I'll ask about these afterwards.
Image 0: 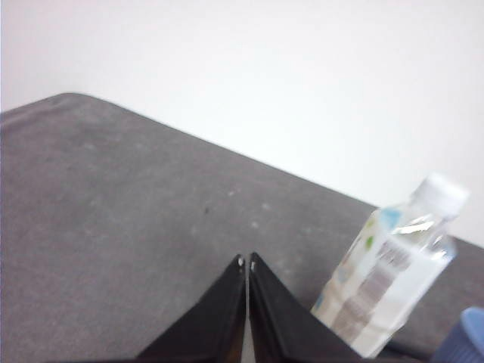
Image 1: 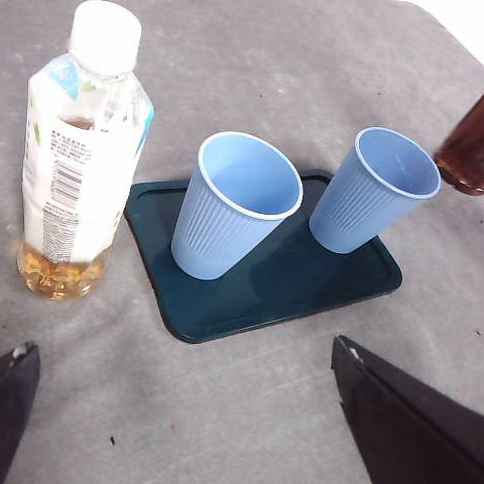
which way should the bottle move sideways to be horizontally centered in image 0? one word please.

left

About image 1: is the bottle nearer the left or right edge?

left

